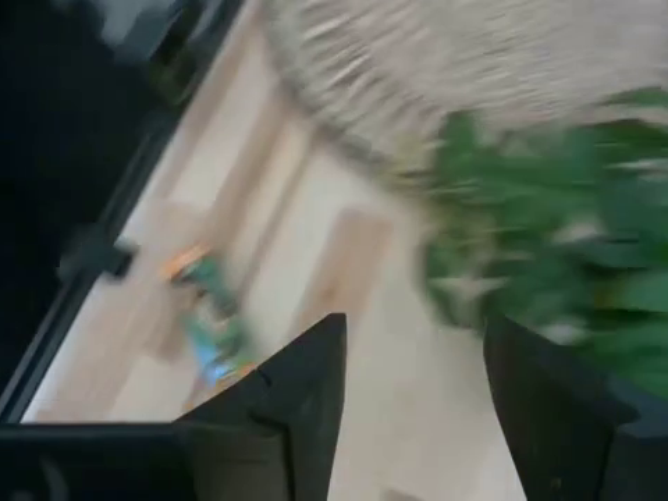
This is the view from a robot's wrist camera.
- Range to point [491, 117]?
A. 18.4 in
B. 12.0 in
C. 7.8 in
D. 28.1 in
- B.
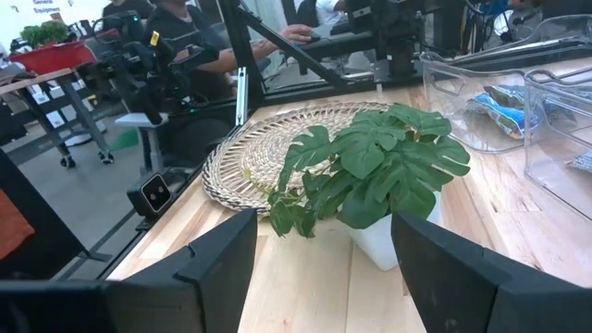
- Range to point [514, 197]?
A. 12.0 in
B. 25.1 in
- A.
